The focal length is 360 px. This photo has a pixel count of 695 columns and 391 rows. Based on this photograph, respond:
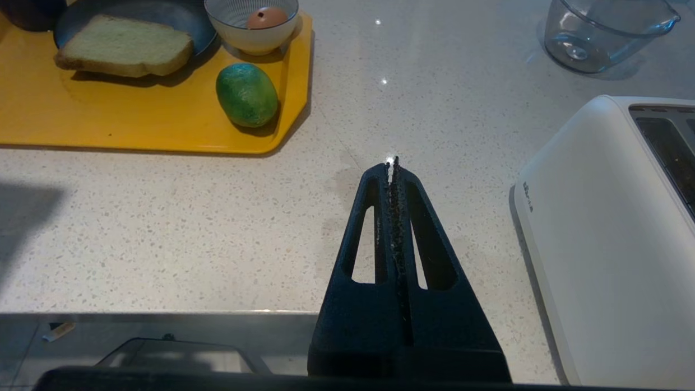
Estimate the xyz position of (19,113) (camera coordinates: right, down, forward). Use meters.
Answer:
(-0.367, -0.091, 0.402)

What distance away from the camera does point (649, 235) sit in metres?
0.22

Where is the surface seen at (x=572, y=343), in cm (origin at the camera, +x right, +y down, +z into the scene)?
(18.2, 12.0, 28.3)

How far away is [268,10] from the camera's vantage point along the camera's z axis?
18.03 inches

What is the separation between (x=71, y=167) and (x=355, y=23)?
1.362 ft

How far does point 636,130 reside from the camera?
0.24 m

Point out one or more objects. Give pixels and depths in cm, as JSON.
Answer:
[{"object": "tray", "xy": [133, 121], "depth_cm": 40.9}, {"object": "white toaster", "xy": [609, 228], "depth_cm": 25.1}]

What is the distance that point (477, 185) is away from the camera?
1.337 ft

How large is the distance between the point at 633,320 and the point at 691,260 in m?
0.06

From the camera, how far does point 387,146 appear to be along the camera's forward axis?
423 millimetres

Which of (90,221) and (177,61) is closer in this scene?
(90,221)

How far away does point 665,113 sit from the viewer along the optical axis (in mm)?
257

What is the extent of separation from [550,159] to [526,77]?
258mm

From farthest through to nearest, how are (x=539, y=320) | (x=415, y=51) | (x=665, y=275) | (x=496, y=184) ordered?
(x=415, y=51), (x=496, y=184), (x=539, y=320), (x=665, y=275)

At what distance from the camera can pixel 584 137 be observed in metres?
0.28

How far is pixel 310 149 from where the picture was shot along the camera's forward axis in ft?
1.35

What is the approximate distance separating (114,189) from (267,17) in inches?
10.82

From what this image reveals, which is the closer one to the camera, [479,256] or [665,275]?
[665,275]
